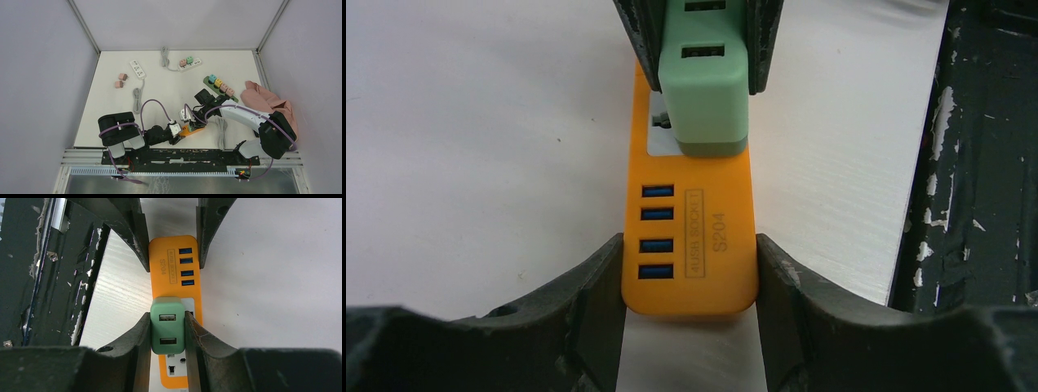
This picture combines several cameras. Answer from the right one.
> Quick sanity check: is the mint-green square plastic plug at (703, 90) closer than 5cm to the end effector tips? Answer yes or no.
No.
